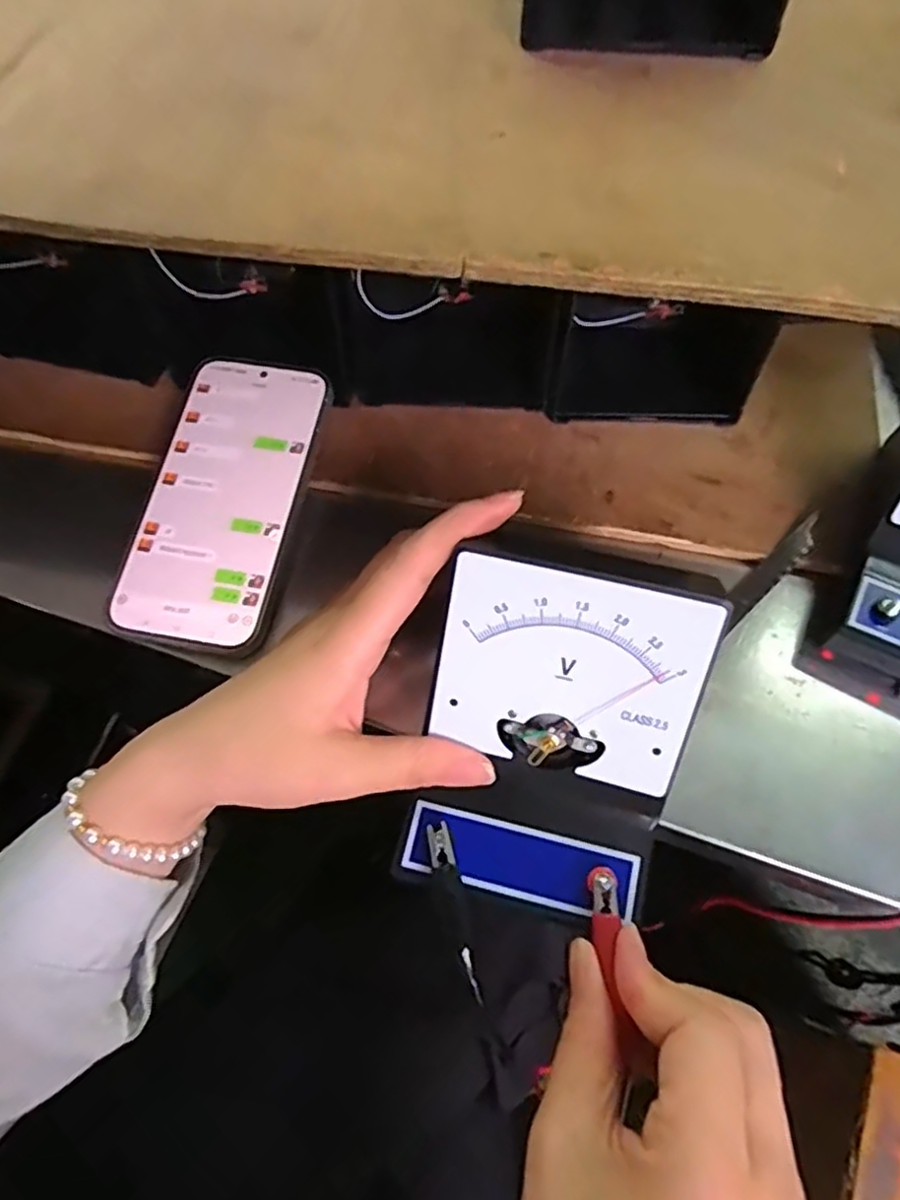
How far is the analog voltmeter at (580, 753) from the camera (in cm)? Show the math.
Edges: (614, 558), (544, 911)
Real size across the view ≈ 13.0 cm
Size in pixels = √((614 − 544)² + (911 − 558)²) = 360 px
Focal length ≈ 680 px
Distance = focal length × real size / size in pixels = 680 × 13.0 / 360 = 24.6 cm
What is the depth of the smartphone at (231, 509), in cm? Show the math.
Edges: (256, 363), (182, 644)
Real size across the view ≈ 14.4 cm
Size in pixels = √((256 − 182)² + (644 − 363)²) = 291 px
Distance = focal length × real size / size in pixels = 680 × 14.4 / 291 = 33.6 cm
